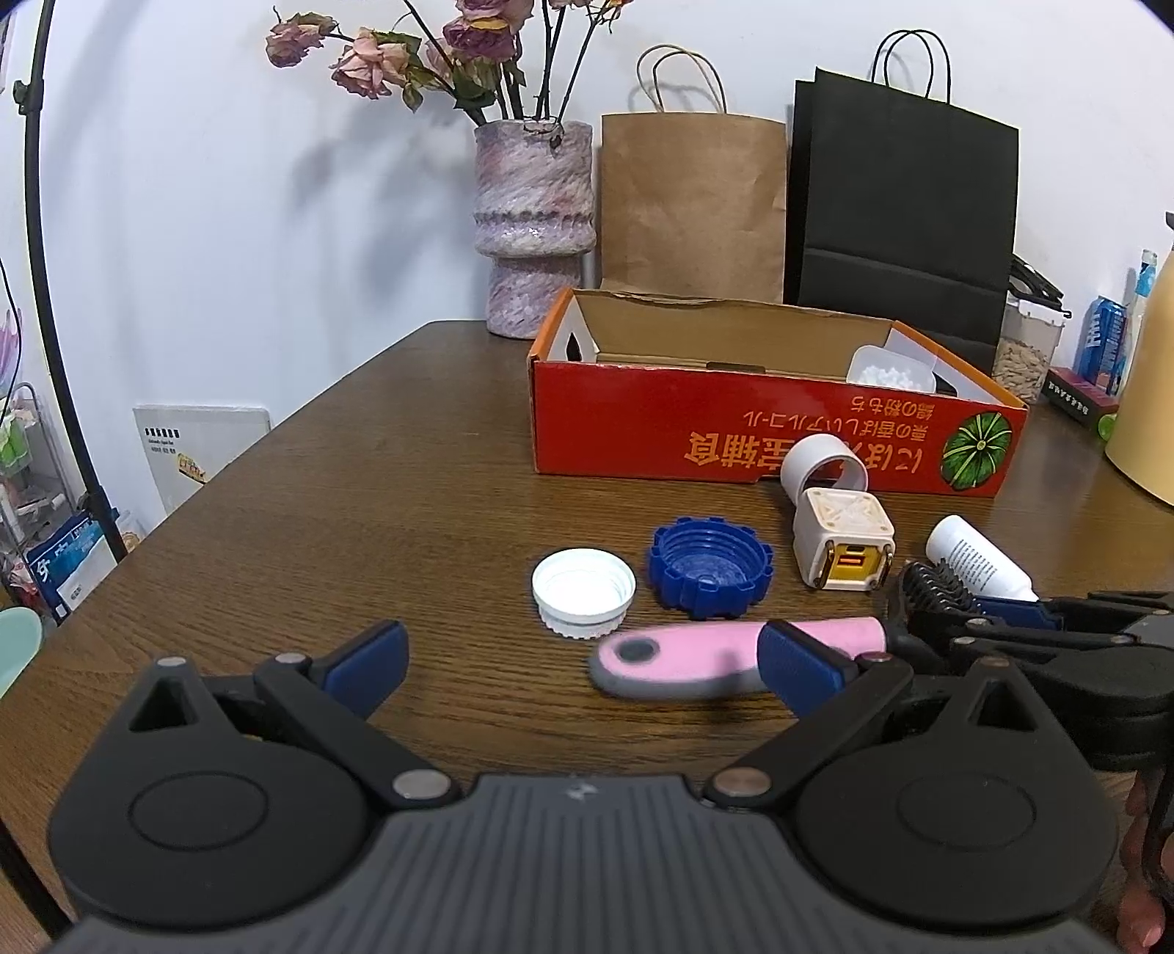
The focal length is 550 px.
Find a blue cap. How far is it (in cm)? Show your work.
Position in the image: (711, 568)
Opposite edges: (648, 569), (772, 566)
Span in the image = √((772 - 648)² + (569 - 566)²) = 124 px
Actual span ≈ 5.3 cm
Depth = focal length · actual span / span in the image = 550 · 5.3 / 124 = 23.5 cm
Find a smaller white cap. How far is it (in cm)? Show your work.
Position in the image: (585, 591)
Opposite edges: (533, 594), (634, 594)
Span in the image = 634 - 533 = 101 px
Actual span ≈ 4.0 cm
Depth = focal length · actual span / span in the image = 550 · 4.0 / 101 = 21.8 cm
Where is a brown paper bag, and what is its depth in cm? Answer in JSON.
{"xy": [690, 187], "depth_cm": 51.8}
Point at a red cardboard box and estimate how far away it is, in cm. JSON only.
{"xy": [642, 385], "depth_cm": 28.9}
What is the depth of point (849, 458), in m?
0.267
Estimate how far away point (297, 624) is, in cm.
21.3
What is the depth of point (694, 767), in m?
0.163
